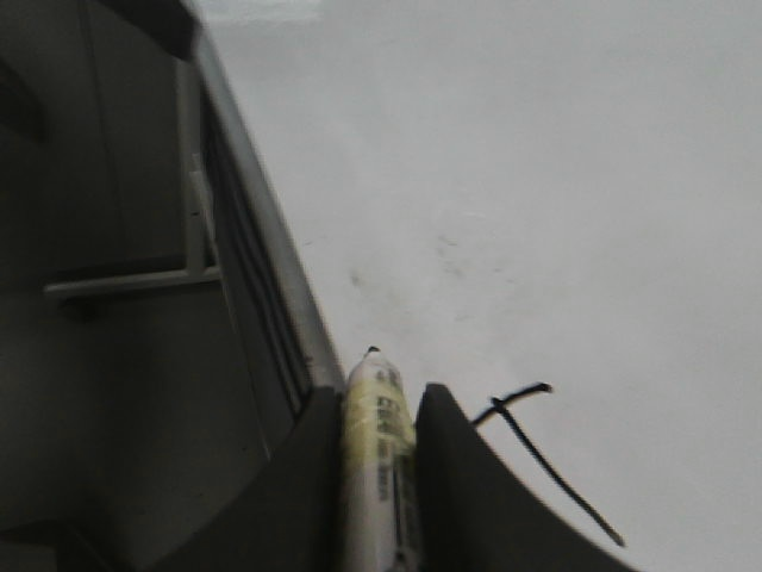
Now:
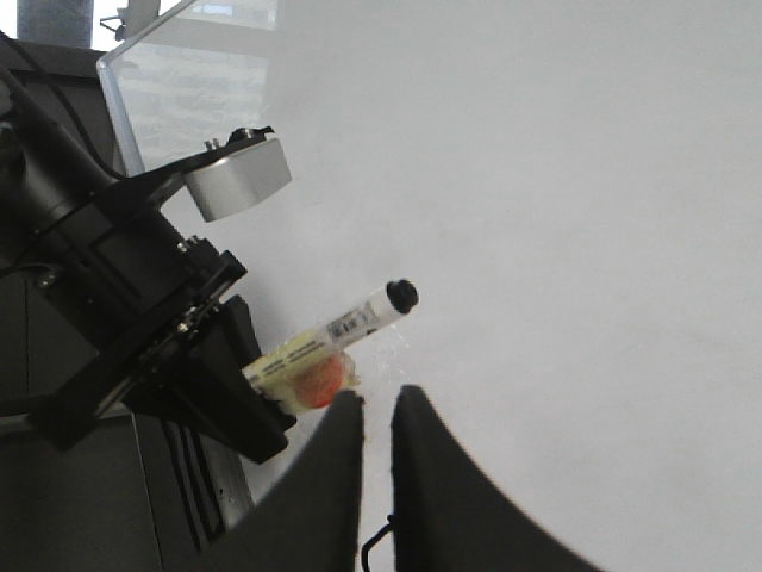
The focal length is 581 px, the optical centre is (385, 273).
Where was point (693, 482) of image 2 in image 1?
out of view
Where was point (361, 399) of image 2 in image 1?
on the gripper
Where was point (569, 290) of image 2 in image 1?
[729, 142]
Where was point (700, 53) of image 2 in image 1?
out of view
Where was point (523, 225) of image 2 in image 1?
[670, 61]
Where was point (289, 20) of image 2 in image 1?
out of view
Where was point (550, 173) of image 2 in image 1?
out of view
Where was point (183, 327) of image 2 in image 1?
moved
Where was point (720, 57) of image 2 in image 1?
out of view
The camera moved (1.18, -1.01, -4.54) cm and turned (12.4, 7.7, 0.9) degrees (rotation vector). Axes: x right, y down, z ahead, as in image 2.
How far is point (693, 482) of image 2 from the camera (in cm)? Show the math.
In image 1: out of view, so can't triangulate
Depth by eye ≈ 26.5 cm
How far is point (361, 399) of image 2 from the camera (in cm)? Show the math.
In image 1: it moves with the camera, so can't triangulate
Depth by eye ≈ 10.6 cm
